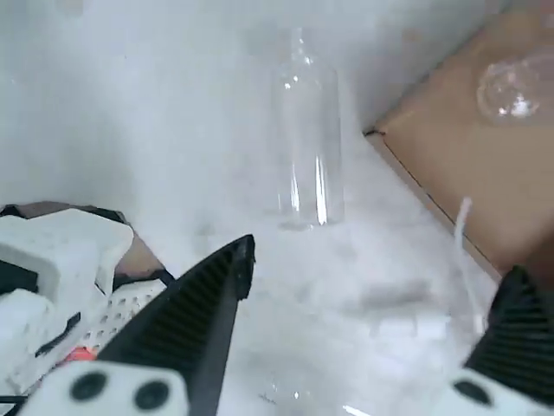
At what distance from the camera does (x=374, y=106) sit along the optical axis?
23.5 centimetres

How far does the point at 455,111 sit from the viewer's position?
0.772 feet

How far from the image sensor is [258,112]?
241 millimetres

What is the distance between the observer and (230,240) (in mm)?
251

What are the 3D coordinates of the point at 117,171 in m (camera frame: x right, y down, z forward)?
(-0.107, -0.024, 0.251)

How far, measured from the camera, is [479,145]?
9.34 inches

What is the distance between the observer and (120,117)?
0.247 m

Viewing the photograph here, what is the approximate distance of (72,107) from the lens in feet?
0.816

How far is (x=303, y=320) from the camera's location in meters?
0.262

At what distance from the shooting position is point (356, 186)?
241mm

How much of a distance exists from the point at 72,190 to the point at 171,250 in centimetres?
7.5

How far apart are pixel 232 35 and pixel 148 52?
0.175 ft

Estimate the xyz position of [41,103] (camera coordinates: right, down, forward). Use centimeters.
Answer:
(-15.5, -6.7, 24.9)

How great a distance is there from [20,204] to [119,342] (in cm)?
22.1

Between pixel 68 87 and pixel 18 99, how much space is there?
3.5cm

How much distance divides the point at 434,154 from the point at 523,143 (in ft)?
0.170

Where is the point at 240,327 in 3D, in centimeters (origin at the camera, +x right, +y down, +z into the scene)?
(-3.1, 8.1, 26.8)

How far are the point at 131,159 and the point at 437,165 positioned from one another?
19.2cm
